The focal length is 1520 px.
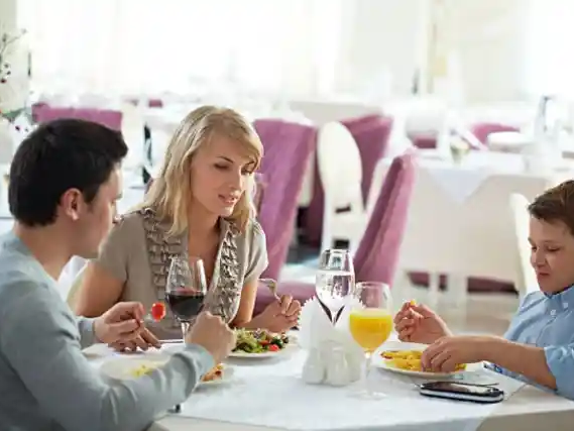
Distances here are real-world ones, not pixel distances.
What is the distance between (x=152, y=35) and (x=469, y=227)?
6.22m

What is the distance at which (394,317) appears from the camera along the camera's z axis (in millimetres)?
3215

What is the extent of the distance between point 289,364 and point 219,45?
34.6 feet

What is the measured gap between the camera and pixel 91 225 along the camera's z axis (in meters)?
2.48

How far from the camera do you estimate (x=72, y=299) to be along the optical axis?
3830mm

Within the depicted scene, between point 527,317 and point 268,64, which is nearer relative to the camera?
point 527,317

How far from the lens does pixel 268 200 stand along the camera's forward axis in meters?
6.08

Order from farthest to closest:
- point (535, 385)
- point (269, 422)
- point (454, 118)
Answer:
1. point (454, 118)
2. point (535, 385)
3. point (269, 422)

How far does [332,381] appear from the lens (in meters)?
2.74

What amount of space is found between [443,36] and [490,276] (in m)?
6.61

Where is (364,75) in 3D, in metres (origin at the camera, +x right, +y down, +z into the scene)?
(0.71, -1.29, 13.90)

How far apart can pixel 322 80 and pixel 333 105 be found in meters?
2.48

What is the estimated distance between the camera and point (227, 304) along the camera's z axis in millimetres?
3643

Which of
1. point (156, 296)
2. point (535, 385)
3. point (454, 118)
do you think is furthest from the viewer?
point (454, 118)

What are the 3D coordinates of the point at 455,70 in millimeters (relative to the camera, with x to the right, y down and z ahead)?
(1351, -1165, 12152)

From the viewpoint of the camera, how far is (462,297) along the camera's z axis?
26.4 feet

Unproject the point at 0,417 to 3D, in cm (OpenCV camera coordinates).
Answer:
(-45, 32, 239)

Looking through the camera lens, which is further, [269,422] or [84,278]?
[84,278]

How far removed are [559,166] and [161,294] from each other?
4.20 meters

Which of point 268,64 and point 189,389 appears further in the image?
point 268,64

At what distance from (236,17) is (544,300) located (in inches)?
405

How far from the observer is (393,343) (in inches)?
127

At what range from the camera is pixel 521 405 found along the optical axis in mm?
2595
